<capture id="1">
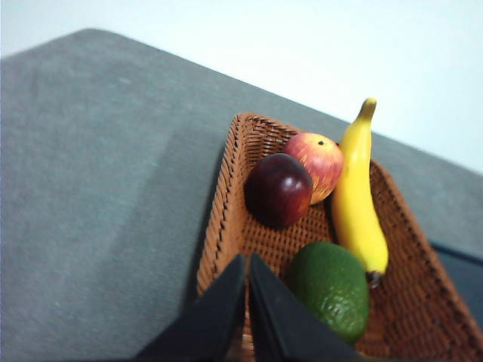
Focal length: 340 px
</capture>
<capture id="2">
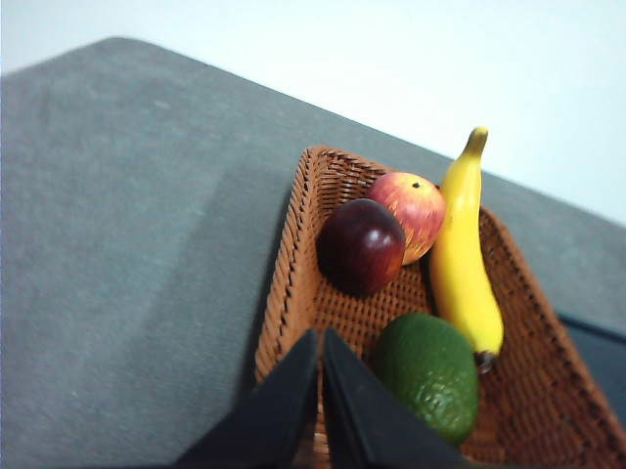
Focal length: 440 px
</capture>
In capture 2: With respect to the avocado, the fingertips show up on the left side of the frame.
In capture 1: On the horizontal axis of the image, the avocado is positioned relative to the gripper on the right.
